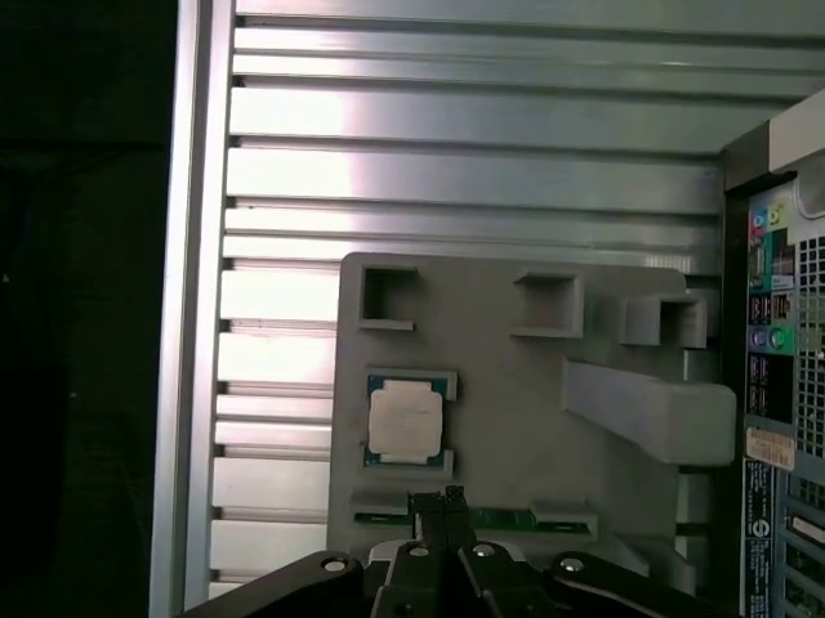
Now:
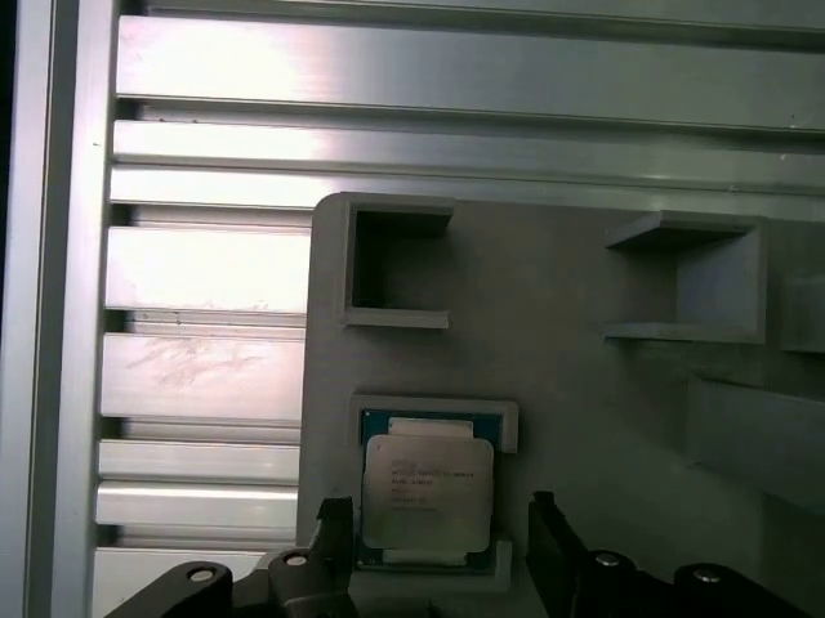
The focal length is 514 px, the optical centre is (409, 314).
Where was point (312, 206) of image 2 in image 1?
[340, 259]
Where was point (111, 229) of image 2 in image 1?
[223, 273]
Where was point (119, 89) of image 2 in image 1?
[228, 191]
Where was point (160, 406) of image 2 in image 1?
[251, 375]
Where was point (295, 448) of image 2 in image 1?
[330, 400]
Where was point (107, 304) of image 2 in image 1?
[221, 316]
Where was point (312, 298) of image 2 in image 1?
[340, 314]
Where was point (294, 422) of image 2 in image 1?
[329, 385]
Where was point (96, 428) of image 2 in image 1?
[214, 388]
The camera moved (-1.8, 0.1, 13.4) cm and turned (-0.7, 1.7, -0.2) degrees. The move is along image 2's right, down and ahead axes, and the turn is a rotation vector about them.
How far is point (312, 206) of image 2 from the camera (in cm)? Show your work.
Match in image 1: (340, 259)
Lens distortion: small
Corrected for the turn = (340, 259) rotated by (0.7, -1.7, 0.2) degrees = (325, 252)
Shift in y = 252 - 206 = 46 px
Pixels from centre = 252 - 314 = -62 px
Depth = (focal length × move down - pixels from centre × move ahead) / shift = (514 × 0.1 - (-62) × 13.4) / 46 = (51.4 - (-830.8)) / 46 = 882.2 / 46 = 19.2 cm
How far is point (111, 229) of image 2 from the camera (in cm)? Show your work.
Match in image 1: (223, 273)
Lens distortion: small
Corrected for the turn = (223, 273) rotated by (0.7, -1.7, 0.2) degrees = (206, 265)
Shift in x = 206 - 111 = 95 px
Pixels from centre = 206 - 409 = -203 px
Depth = (focal length × move right - pixels from centre × move ahead) / shift = (514 × (-1.8) - (-203) × 13.4) / 95 = (-925.2 - (-2720.2)) / 95 = 1795 / 95 = 18.9 cm
